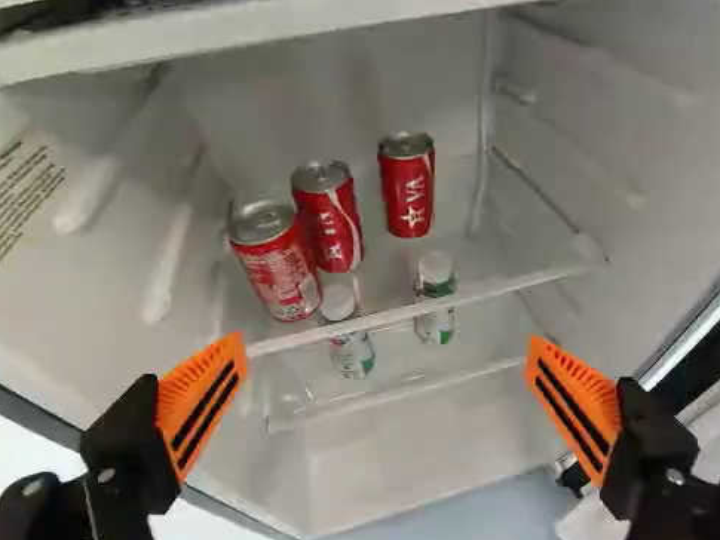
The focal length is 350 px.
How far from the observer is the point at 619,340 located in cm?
34.4

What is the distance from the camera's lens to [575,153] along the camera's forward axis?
33.8cm

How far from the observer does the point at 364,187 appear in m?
0.54

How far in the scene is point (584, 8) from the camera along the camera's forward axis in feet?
0.94

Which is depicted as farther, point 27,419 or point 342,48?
point 342,48

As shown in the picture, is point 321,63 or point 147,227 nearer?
point 147,227

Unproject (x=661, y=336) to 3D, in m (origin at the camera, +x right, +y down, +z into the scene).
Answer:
(0.270, 0.060, 0.292)

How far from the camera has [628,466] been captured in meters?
0.10

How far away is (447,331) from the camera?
0.48m

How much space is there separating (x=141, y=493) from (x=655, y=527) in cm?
14.0

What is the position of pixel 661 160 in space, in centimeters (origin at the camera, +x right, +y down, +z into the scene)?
(23.3, -8.4, 25.0)

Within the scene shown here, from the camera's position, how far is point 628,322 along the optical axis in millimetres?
326

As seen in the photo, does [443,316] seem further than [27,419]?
Yes

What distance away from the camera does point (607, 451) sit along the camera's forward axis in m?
0.11

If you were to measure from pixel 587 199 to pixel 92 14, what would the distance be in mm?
394

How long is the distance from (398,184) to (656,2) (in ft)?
0.77

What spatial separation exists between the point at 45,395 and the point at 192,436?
3.89 inches
